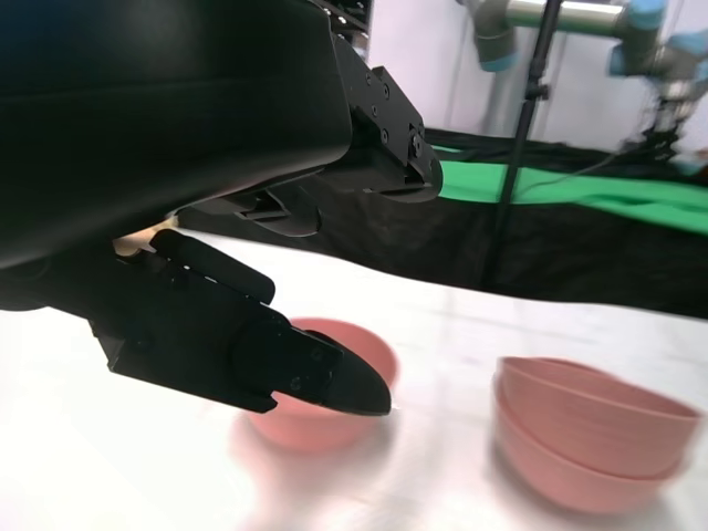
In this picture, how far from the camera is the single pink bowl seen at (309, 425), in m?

0.261 meters

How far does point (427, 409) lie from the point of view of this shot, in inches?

14.1 inches

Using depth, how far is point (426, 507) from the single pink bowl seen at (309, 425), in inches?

3.6 inches

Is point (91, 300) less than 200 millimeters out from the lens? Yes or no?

yes

